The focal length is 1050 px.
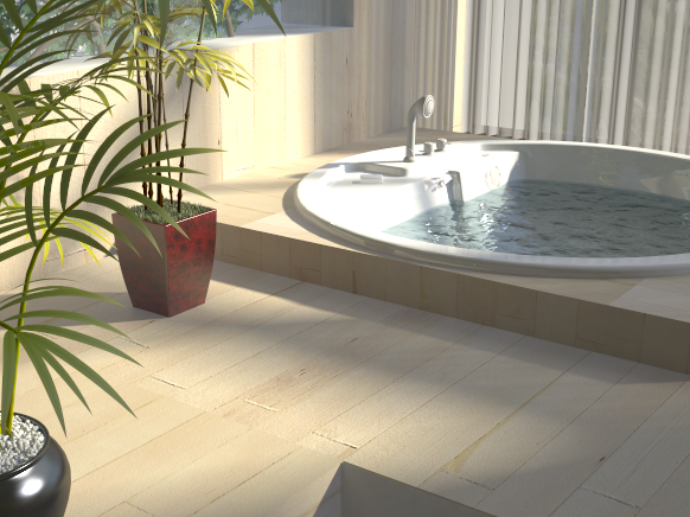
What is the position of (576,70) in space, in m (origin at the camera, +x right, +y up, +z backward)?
(1.00, 0.81, -4.64)

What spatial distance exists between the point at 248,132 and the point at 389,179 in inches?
21.1

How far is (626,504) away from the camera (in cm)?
191

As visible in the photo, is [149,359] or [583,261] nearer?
[149,359]

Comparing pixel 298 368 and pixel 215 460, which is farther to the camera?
pixel 298 368

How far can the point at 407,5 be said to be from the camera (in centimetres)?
448

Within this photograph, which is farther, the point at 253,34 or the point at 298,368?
the point at 253,34

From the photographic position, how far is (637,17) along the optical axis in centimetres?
440

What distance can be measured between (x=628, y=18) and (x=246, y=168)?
1.78 m

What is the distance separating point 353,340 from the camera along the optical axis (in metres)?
2.63

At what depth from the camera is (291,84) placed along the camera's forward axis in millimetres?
3926

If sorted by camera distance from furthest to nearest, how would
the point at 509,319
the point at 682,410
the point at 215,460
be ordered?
the point at 509,319
the point at 682,410
the point at 215,460

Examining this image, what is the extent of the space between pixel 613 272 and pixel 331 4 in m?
1.89

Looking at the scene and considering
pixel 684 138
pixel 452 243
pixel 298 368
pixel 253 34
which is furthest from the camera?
pixel 684 138

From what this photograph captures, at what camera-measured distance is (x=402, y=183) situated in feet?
12.0

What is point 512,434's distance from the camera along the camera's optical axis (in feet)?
7.10

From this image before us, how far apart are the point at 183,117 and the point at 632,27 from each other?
205 centimetres

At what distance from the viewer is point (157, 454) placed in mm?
2054

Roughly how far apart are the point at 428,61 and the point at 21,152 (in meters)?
3.54

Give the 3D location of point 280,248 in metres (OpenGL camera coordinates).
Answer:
(-0.19, 0.03, -3.07)

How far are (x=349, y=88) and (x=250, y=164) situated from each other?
0.65 m

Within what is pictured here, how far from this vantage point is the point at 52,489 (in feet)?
5.13

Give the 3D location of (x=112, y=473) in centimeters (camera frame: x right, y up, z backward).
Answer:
(-45, -41, -198)
